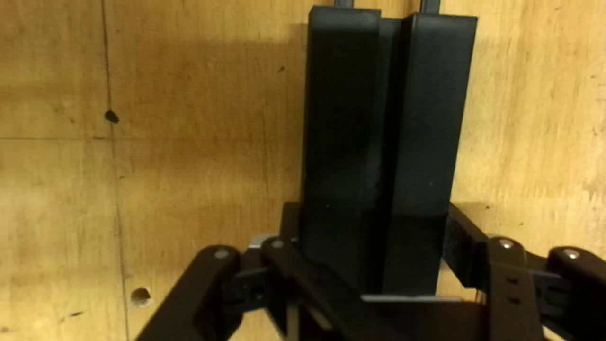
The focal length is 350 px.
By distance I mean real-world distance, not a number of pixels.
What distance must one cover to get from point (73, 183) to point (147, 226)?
0.130ft

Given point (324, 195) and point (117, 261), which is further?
point (117, 261)

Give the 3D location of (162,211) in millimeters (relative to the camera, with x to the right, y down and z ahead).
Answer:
(-70, 19, 170)

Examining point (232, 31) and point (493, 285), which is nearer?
point (493, 285)

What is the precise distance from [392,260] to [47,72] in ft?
0.577

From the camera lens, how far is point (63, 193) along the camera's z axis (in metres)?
0.166

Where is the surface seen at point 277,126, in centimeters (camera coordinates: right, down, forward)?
(-1.3, -2.2, 16.5)

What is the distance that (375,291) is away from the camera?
6.29 inches

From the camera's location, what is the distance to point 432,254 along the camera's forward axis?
0.500 feet

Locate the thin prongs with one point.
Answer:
(429, 7)

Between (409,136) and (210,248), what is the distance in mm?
87

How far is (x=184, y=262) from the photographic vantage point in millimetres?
175

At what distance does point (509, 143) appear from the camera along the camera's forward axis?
0.171 metres

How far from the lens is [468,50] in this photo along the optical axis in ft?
0.437

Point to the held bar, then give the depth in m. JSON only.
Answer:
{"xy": [351, 133], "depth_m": 0.138}

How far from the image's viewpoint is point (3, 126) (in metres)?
0.160

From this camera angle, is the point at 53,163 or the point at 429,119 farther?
the point at 53,163

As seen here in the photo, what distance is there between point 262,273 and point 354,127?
0.215 ft

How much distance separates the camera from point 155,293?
17.7 cm
